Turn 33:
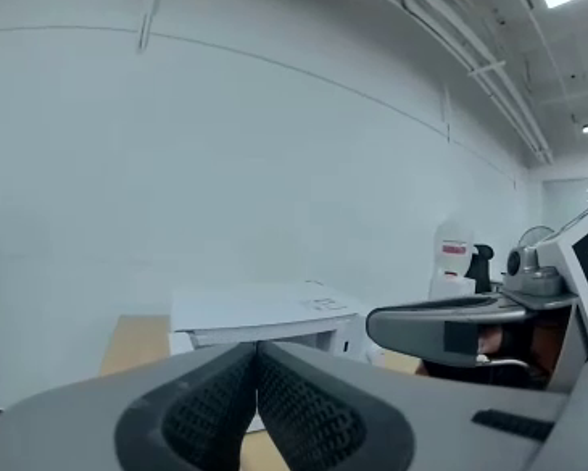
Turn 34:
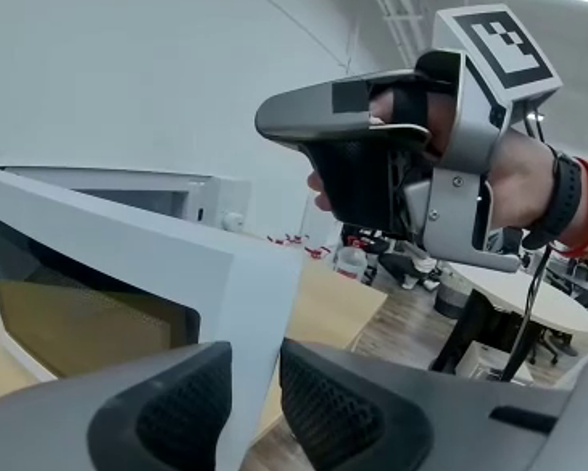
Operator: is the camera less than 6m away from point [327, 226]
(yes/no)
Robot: Yes
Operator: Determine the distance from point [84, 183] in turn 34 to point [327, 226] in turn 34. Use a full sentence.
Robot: The real-world distance between point [84, 183] in turn 34 and point [327, 226] in turn 34 is approximately 2.30m.
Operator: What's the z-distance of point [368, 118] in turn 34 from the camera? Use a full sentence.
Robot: From where the picture was taken, point [368, 118] in turn 34 is about 0.12m away.
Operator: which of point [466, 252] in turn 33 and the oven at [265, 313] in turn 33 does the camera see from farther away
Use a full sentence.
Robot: Of point [466, 252] in turn 33 and the oven at [265, 313] in turn 33, the one farther from the camera is point [466, 252] in turn 33.
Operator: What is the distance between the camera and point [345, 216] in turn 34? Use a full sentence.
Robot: The z-distance from the camera to point [345, 216] in turn 34 is 0.18m.
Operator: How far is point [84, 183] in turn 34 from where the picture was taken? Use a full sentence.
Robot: Looking through the camera, point [84, 183] in turn 34 is about 0.26m away.
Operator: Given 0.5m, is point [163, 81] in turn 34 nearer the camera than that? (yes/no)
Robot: No
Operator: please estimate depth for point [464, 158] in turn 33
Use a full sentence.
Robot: The camera is separated from point [464, 158] in turn 33 by 2.58m.
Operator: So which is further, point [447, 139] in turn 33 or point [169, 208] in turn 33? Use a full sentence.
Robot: As for point [447, 139] in turn 33 and point [169, 208] in turn 33, the farther away is point [447, 139] in turn 33.
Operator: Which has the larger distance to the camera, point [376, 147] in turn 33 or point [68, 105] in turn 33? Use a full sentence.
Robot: Of the pair point [376, 147] in turn 33 and point [68, 105] in turn 33, the one farther out is point [376, 147] in turn 33.
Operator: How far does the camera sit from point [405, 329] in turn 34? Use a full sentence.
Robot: The depth of point [405, 329] in turn 34 is 2.09m.
